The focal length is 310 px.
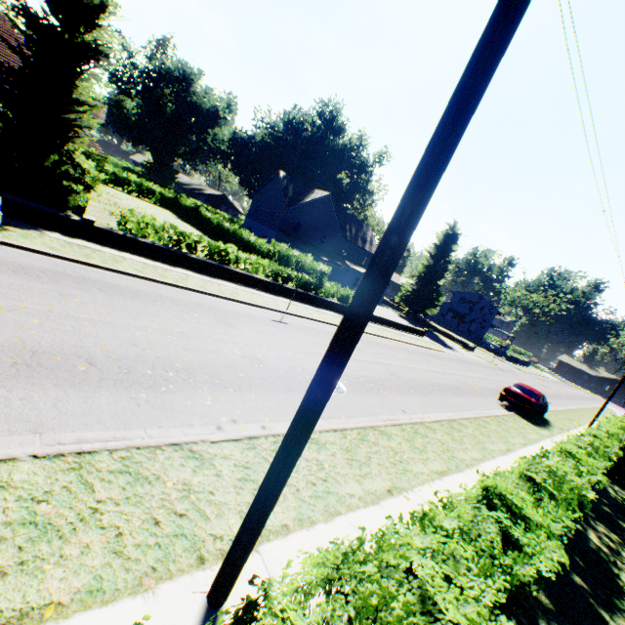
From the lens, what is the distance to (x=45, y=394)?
4984 millimetres

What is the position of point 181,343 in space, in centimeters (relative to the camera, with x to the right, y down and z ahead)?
(-359, 84, 855)

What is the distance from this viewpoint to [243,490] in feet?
15.7

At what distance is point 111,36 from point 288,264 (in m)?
16.2

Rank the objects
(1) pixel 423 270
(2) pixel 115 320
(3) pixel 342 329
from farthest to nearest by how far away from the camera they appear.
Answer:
(1) pixel 423 270, (2) pixel 115 320, (3) pixel 342 329

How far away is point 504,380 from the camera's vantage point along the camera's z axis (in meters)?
30.3

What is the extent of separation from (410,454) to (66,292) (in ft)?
33.1

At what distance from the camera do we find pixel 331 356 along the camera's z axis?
8.82 ft

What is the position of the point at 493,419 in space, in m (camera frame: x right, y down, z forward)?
(8.64, 5.10, 14.91)

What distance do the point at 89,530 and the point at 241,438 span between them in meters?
2.69

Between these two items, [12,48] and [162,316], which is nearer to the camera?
[162,316]

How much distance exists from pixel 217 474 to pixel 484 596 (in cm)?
364

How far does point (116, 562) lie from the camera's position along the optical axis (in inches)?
127

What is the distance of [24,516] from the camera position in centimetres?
327

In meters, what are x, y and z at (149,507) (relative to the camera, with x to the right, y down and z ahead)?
(-2.04, 2.44, 3.92)

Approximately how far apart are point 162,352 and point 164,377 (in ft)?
3.73

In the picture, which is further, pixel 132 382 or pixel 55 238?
pixel 55 238

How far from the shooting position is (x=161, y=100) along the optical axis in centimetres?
6469

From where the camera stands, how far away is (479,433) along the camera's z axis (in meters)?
12.2

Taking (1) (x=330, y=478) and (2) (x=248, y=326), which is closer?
(1) (x=330, y=478)

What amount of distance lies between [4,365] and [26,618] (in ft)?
13.3

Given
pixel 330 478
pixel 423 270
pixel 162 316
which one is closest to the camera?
pixel 330 478

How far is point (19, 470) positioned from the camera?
3.65 metres
